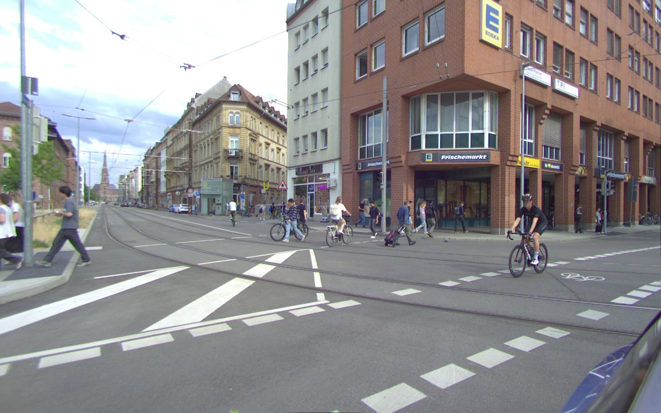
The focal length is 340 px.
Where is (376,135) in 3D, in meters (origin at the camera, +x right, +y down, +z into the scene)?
(3.71, -4.81, 25.31)

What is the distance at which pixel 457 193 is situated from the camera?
22.3 metres

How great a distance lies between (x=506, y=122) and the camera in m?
18.0

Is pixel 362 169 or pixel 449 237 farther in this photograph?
pixel 362 169

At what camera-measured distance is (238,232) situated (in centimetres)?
1750

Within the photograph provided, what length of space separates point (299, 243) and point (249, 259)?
160 inches

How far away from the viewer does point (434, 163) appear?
18.9 m

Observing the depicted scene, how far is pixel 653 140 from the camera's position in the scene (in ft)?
103

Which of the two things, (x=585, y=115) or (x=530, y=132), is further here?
(x=585, y=115)

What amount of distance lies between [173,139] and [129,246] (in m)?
75.6

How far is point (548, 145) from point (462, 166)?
607 centimetres

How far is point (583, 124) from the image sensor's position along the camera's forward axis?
2240 centimetres

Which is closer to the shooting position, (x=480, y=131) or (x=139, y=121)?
(x=139, y=121)

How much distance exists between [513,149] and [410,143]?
520 centimetres

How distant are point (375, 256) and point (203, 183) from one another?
36.8 m

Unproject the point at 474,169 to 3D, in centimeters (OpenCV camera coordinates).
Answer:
(857, -182, 1968)

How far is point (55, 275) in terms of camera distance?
250 inches

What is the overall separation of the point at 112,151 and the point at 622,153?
176ft

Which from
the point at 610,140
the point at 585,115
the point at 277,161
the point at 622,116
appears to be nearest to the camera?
the point at 585,115

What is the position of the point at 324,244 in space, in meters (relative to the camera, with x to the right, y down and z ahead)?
(-0.05, 1.50, 12.80)

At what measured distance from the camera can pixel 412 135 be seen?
19.2 m

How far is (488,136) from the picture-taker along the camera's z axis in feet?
58.7

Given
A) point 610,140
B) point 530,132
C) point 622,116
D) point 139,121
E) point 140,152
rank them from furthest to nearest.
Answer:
point 140,152
point 610,140
point 622,116
point 530,132
point 139,121
